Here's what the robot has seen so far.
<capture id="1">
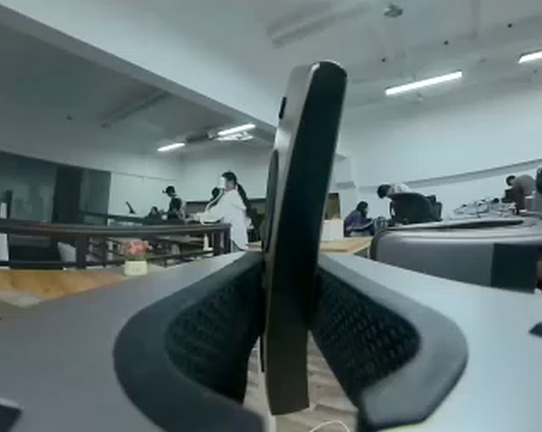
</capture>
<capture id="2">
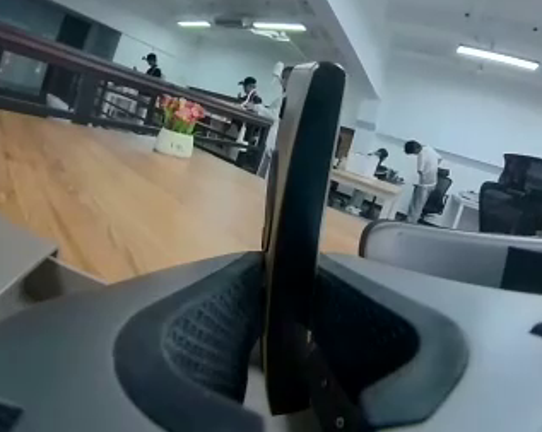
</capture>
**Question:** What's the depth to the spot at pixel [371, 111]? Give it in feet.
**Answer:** 15.7 ft.

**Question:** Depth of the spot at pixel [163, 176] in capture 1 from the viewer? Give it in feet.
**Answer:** 22.9 ft.

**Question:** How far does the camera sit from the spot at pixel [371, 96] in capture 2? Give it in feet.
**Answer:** 15.0 ft.

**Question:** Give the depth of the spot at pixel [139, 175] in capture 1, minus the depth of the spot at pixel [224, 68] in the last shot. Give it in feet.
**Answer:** 4.1 ft.

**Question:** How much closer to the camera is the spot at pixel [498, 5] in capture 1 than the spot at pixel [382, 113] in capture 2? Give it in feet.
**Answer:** 8.7 ft.

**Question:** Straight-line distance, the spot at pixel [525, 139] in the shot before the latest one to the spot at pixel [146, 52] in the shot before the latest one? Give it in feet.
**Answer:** 21.2 ft.

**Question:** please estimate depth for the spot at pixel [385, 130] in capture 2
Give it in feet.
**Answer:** 15.8 ft.

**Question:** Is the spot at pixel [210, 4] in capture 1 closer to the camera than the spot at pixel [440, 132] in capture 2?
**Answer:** Yes.

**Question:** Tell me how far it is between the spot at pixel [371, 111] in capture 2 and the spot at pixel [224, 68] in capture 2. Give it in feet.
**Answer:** 11.6 ft.

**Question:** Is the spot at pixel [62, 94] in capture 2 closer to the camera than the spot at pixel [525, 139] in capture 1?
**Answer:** No.

